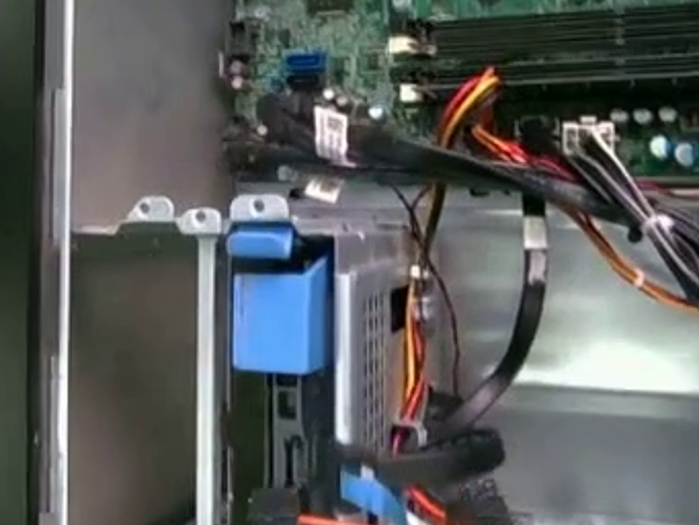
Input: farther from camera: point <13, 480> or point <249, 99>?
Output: point <249, 99>
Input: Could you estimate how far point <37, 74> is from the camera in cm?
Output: 22.6
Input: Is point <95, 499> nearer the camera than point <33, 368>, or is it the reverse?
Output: point <33, 368>
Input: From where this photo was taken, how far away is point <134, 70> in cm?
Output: 29.1
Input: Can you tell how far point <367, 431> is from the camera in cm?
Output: 25.4
